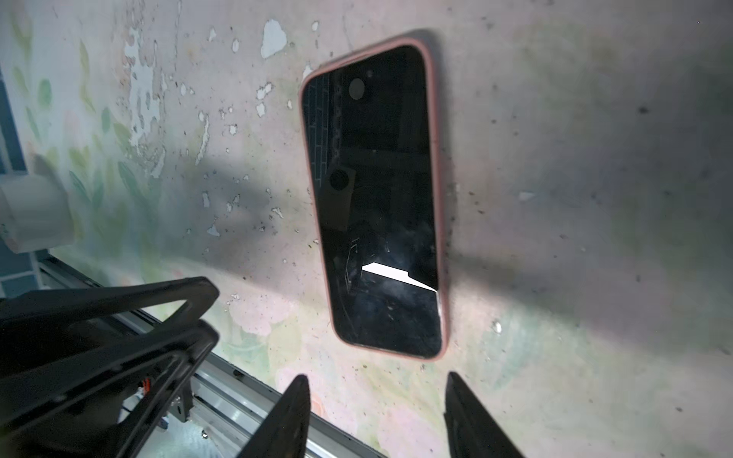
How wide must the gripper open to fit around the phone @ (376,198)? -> Just about 0.073 meters.
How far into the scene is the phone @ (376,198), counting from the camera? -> It's 0.136 meters away.
